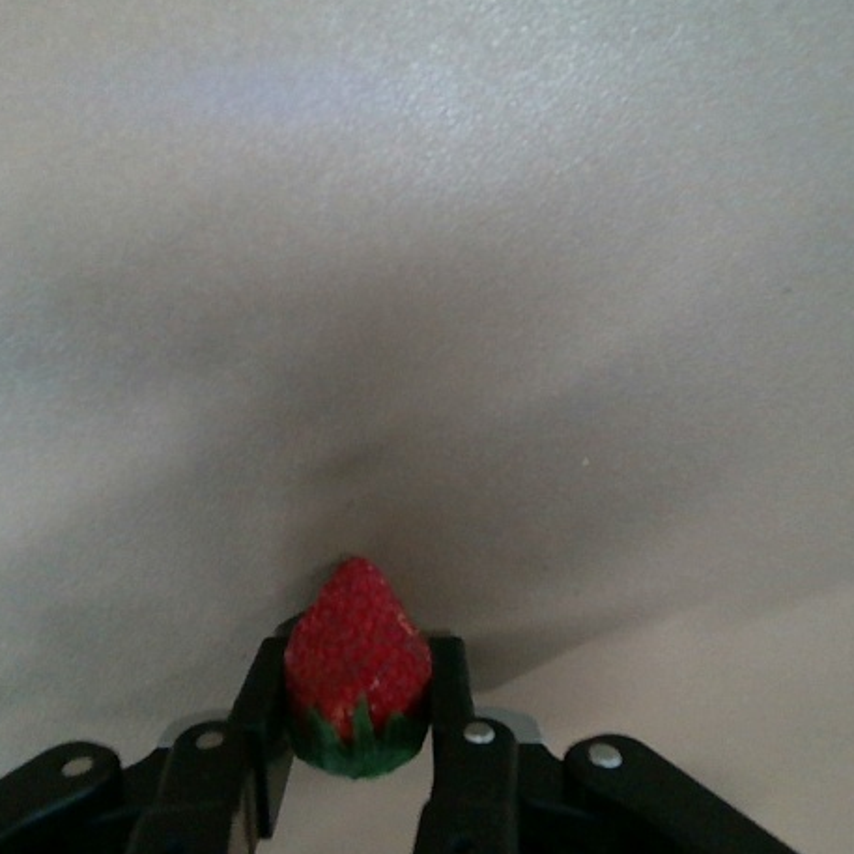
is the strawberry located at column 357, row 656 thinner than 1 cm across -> No
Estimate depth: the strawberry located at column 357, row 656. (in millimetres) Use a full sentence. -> From the viewpoint of this photo, the strawberry located at column 357, row 656 is 135 mm away.
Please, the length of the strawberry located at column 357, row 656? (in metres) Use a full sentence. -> The maximum extent of the strawberry located at column 357, row 656 is roughly 0.041 m.
